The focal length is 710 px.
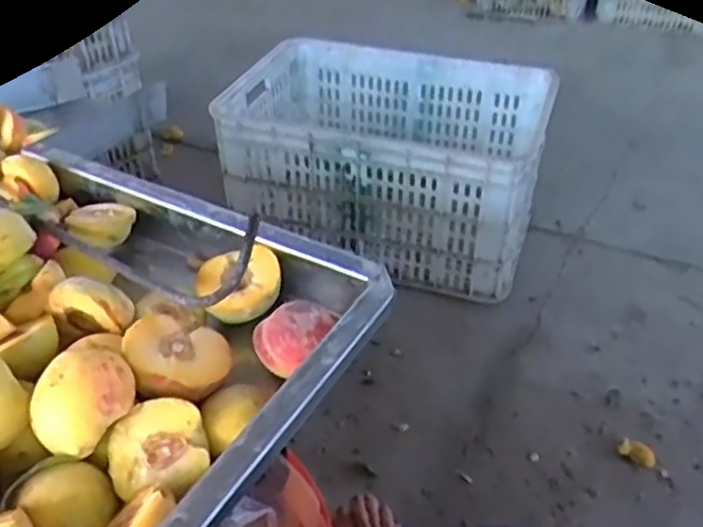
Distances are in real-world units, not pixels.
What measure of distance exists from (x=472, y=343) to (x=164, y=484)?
2.270ft

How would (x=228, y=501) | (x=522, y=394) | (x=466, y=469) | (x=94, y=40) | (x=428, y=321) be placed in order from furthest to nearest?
(x=94, y=40) > (x=428, y=321) > (x=522, y=394) > (x=466, y=469) > (x=228, y=501)

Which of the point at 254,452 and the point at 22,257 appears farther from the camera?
the point at 22,257

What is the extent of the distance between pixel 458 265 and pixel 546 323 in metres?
0.158

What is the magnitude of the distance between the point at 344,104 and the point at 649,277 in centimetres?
62.1

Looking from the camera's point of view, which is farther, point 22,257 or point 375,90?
point 375,90

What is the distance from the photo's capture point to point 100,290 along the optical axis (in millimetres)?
512

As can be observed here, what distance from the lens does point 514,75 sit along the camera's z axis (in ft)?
3.852

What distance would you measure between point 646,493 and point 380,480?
32.5 centimetres

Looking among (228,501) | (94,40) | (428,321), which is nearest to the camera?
(228,501)

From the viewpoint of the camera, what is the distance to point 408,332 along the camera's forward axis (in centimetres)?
107.5

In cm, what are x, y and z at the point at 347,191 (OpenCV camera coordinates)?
(-0.7, -11.2, 110.1)

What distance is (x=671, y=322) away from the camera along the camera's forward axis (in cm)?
107.3

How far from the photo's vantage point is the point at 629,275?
113.6 cm

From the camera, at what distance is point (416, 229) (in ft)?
3.583

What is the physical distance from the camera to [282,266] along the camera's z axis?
56.7 cm

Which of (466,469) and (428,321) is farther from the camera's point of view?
(428,321)

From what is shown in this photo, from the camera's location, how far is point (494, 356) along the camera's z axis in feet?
3.416

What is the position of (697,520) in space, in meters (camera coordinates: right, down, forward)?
(0.407, 0.303, 0.836)

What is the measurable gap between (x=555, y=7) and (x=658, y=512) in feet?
4.935

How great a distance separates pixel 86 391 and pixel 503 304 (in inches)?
31.76

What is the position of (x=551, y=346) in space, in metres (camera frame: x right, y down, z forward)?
(0.296, 0.123, 1.050)

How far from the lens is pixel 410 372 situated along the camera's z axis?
103.0 cm
